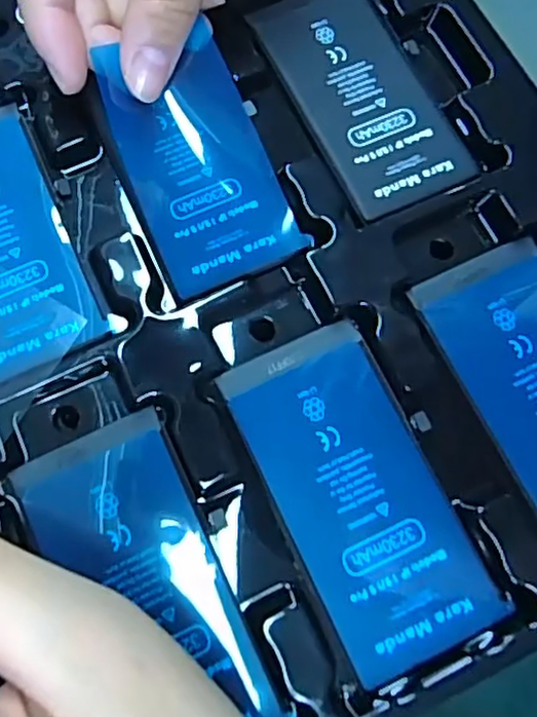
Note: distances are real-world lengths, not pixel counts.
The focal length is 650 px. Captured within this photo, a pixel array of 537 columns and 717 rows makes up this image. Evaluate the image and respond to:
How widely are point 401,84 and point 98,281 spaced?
120 millimetres

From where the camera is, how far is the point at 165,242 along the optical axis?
195mm

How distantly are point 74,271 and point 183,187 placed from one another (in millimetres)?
43

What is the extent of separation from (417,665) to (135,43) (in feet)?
0.591

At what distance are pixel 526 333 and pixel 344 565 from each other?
8.5 cm

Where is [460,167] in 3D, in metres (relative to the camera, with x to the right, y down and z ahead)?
(0.060, -0.063, 0.213)

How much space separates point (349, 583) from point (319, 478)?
27 millimetres

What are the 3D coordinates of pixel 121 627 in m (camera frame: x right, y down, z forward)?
(-0.031, 0.052, 0.139)

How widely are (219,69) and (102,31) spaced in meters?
0.038

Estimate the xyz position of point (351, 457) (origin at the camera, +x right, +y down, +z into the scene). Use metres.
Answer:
(0.021, 0.025, 0.193)

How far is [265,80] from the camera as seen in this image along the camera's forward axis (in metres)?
0.206

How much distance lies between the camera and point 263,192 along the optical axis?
20.0 cm

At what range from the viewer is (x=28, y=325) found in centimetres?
18.5

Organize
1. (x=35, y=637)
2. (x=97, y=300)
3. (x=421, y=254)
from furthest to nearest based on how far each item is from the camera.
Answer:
1. (x=421, y=254)
2. (x=97, y=300)
3. (x=35, y=637)

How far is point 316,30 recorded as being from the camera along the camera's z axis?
0.704 ft

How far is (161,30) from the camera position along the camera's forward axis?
0.169 m

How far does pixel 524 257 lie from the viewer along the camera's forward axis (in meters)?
0.211

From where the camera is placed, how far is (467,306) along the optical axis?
0.674ft

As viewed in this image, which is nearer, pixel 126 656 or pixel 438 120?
pixel 126 656

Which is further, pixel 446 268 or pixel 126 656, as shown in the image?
pixel 446 268

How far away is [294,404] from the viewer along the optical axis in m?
0.193

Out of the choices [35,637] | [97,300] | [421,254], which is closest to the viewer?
[35,637]

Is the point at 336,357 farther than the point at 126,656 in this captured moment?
Yes
